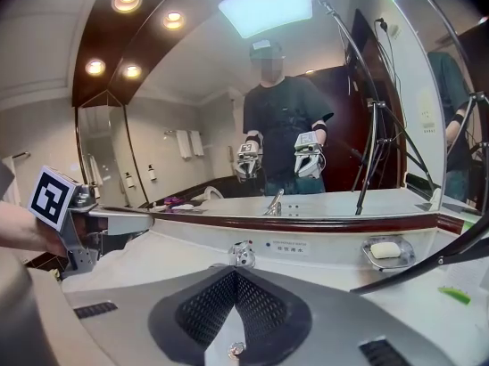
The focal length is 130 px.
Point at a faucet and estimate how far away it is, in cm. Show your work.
Location: (241, 254)
Edge pixels: (228, 254), (253, 254)
Size in pixels = 253 - 228 = 25 px
True size ≈ 5.1 cm
Distance from the camera = focal length × true size / size in pixels = 130 × 5.1 / 25 = 26.5 cm
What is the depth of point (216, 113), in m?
1.798
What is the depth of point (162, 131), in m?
1.419
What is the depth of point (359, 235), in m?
0.217
